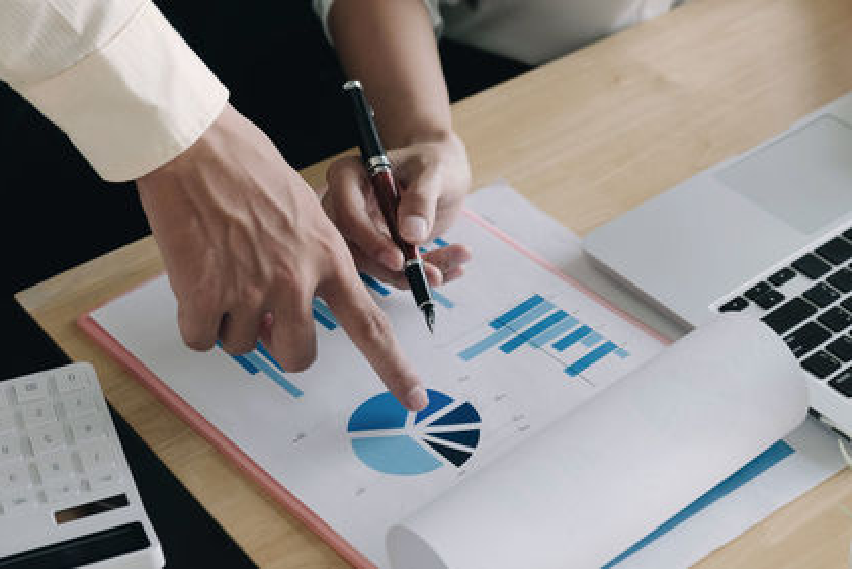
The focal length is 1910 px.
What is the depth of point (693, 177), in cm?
108.8
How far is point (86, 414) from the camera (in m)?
0.934
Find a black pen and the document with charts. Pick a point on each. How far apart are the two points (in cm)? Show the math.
Black pen: pixel (389, 197), depth ≈ 101.6 cm
Document with charts: pixel (353, 416), depth ≈ 94.4 cm
Gap across the image ≈ 11.2 cm
Depth gap = 101.6 − 94.4 = 7.2 cm
Distance = √(gap across the image² + depth gap²) = √(11.2² + 7.2²) = 13.3 cm
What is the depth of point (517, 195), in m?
1.087
